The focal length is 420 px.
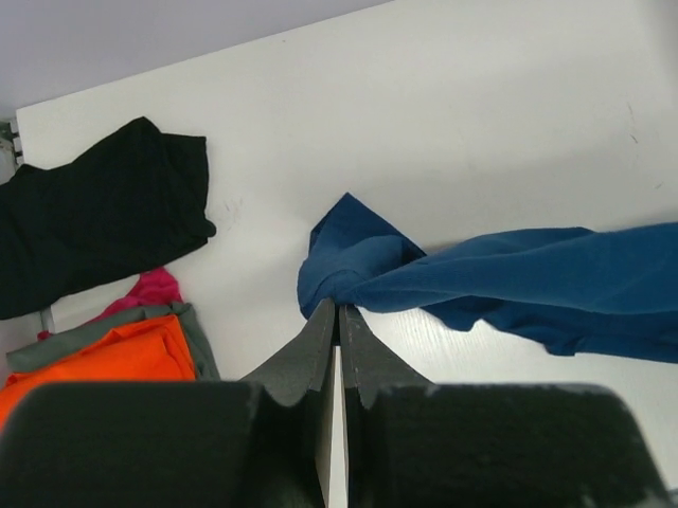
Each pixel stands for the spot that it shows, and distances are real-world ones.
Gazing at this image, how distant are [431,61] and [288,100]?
0.20 metres

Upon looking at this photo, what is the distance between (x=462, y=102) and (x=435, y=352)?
33.5cm

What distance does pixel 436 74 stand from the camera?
1.852 ft

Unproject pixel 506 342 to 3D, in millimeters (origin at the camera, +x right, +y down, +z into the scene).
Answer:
(207, 102, 517)

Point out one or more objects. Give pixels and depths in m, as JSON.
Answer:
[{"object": "black t-shirt", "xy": [101, 222], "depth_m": 0.521}]

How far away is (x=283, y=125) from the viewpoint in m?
0.56

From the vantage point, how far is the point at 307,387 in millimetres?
73

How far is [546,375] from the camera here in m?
0.51

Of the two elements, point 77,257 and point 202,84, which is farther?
point 202,84

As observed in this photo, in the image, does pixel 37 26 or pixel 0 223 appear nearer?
pixel 37 26

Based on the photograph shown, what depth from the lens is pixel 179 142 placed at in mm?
550

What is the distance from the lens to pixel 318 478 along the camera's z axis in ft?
0.22

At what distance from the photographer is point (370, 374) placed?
81 mm

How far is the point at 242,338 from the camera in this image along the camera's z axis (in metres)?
0.53

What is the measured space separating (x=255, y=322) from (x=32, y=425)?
515 millimetres

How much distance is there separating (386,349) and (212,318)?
47.9 centimetres

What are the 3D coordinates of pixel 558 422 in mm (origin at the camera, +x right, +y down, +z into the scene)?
(17, 12, 32)
